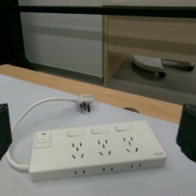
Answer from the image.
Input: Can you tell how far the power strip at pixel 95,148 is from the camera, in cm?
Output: 29.1 cm.
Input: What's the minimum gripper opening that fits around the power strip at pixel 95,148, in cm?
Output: 8.5 cm.
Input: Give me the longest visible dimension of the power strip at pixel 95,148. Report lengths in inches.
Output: 8.3 in.
